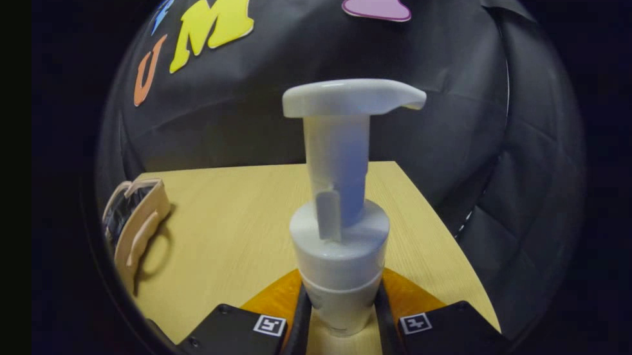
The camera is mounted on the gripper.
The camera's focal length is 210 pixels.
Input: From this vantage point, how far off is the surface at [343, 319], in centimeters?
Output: 9.9
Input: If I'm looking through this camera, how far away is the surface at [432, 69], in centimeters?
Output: 34.3
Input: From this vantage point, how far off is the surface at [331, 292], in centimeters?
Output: 8.4
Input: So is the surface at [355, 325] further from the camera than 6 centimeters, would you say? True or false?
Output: True
